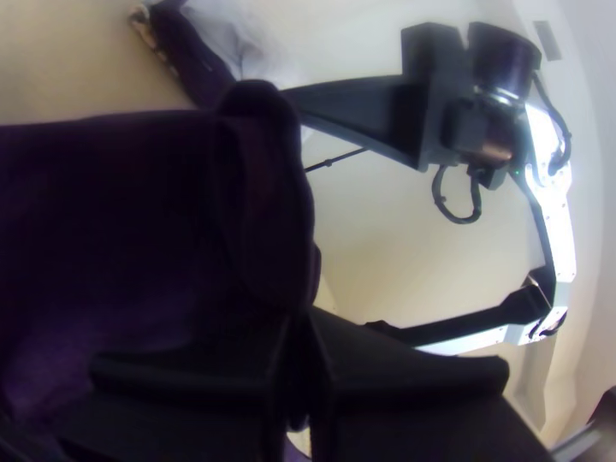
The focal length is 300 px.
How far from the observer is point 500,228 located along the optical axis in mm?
1703

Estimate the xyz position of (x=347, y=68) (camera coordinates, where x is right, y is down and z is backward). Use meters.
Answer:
(0.226, -0.898, -1.452)

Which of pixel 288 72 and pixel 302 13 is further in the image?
pixel 302 13

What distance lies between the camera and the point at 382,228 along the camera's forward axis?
165.4 centimetres

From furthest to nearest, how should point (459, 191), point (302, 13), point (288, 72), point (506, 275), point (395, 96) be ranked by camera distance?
1. point (506, 275)
2. point (459, 191)
3. point (302, 13)
4. point (288, 72)
5. point (395, 96)

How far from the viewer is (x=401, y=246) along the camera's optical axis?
5.630ft

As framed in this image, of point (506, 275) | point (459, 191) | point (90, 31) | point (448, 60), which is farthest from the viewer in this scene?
point (506, 275)

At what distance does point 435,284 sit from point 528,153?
6.086ft

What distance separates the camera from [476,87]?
0.180 m

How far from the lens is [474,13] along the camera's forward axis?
1233 mm

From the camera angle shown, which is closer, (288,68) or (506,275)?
(288,68)

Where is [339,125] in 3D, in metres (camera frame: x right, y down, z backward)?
(0.015, -0.051, -0.137)

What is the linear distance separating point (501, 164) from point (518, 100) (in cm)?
5.7

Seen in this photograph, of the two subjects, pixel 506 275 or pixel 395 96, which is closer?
pixel 395 96

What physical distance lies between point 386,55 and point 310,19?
0.460 m

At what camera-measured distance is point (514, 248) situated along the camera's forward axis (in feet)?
5.805

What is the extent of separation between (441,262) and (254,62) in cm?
178.0

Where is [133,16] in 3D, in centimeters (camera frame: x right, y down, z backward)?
(-20.6, -26.0, -23.6)

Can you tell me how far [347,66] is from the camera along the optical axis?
1.444 meters

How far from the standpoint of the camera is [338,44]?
137.7 centimetres

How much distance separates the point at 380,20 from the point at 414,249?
4.479ft

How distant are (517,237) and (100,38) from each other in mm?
2314

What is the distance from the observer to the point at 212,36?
0.923 feet
